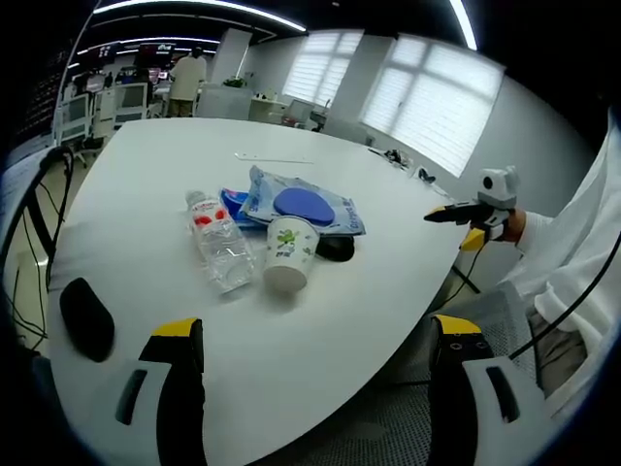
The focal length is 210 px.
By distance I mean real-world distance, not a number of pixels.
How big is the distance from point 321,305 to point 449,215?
0.287m

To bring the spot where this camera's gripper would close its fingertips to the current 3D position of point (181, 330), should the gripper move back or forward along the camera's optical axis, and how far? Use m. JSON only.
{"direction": "back", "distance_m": 0.048}

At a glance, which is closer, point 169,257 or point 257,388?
point 257,388

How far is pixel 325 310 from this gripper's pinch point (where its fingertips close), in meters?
0.138

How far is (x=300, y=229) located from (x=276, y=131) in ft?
2.936

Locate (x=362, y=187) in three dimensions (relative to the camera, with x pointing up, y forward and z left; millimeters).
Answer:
(152, 693, -160)

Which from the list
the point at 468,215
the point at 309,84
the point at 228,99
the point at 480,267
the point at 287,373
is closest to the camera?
the point at 287,373

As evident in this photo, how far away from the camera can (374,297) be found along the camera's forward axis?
29.8cm

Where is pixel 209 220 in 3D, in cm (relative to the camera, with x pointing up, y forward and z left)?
(1.3, 22.4, 13.0)

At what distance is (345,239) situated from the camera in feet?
1.209

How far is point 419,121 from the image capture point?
213.1 centimetres

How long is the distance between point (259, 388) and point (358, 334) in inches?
5.58

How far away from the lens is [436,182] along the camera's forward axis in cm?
216.8

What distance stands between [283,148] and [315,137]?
0.497 metres

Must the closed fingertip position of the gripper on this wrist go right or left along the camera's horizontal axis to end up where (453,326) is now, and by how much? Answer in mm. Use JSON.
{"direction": "right", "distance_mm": 75}

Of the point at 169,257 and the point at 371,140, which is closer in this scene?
the point at 169,257

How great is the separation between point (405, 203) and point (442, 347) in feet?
2.505

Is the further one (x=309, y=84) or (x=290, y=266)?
(x=309, y=84)

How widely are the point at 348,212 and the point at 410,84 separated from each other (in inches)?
111.92

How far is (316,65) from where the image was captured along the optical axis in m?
3.104

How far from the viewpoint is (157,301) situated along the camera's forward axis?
0.168m

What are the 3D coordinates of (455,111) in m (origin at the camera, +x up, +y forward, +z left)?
(1.468, 1.748, -1.701)

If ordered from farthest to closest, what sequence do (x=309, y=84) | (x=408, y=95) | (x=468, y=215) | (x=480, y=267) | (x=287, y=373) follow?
1. (x=309, y=84)
2. (x=408, y=95)
3. (x=480, y=267)
4. (x=468, y=215)
5. (x=287, y=373)

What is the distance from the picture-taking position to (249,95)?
55.41 inches

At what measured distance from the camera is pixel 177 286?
194mm

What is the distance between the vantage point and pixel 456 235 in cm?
73.3

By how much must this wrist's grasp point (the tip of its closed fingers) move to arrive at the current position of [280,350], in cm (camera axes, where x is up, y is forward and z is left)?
(-7.6, 6.3, 3.5)
